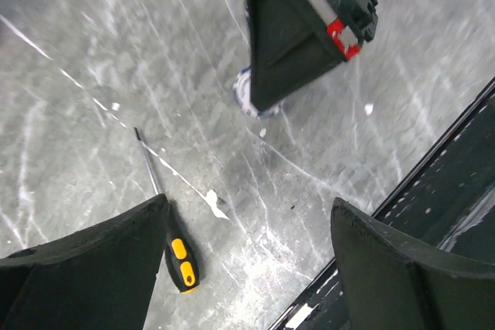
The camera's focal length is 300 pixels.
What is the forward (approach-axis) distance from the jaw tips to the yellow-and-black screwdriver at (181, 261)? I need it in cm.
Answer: 1.9 cm
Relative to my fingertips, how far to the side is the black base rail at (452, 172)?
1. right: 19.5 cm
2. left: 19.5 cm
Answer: 1. right: 19.5 cm
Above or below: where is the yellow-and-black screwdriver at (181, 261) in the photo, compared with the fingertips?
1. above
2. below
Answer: 2. below
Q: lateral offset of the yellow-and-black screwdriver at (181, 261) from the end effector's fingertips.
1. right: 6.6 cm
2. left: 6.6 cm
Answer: 2. left: 6.6 cm
